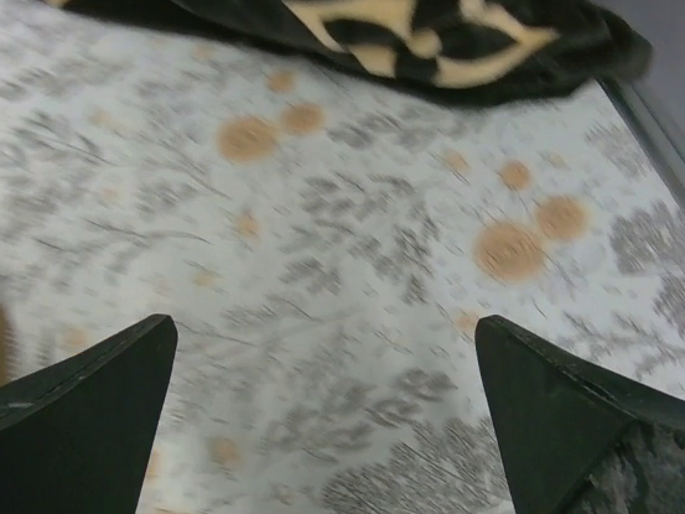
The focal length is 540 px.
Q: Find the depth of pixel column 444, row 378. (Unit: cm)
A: About 28.3 cm.
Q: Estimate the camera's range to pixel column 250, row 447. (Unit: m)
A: Roughly 0.268 m from the viewpoint.
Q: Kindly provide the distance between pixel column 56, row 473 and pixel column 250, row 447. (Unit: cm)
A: Straight line: 19.3 cm.
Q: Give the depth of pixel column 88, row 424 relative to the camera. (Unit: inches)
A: Pixel column 88, row 424 sits about 3.8 in away.
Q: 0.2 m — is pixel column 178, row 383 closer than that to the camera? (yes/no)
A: no
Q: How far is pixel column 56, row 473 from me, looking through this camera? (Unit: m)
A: 0.085 m, roughly.
